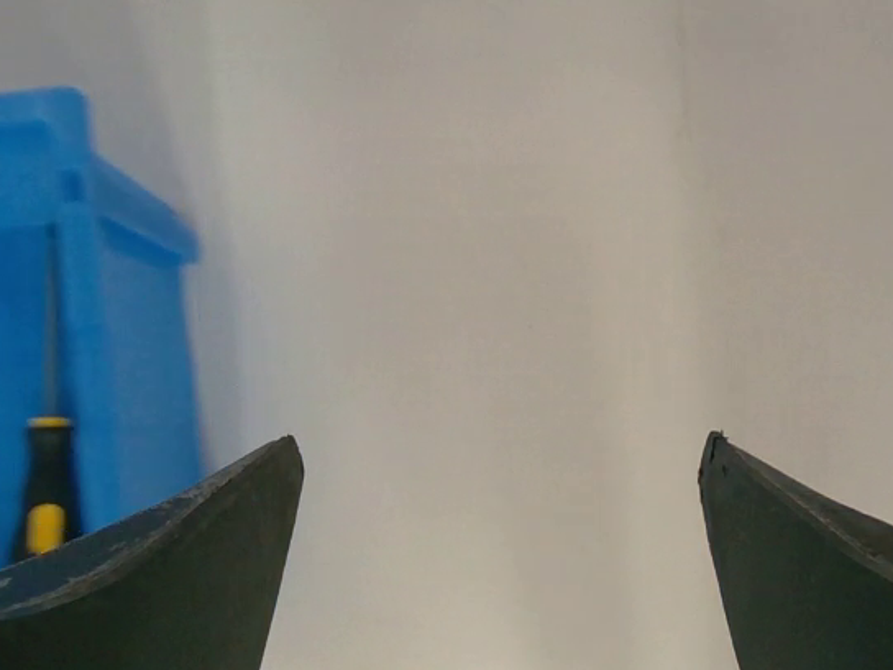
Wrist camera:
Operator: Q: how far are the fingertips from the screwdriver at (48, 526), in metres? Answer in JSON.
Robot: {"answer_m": 0.28}
